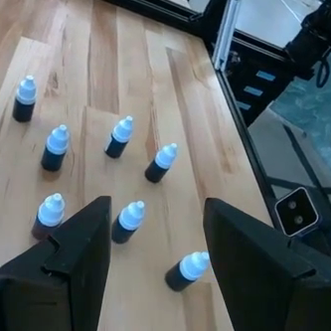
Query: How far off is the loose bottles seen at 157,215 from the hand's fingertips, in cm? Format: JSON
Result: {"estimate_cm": 21.1}
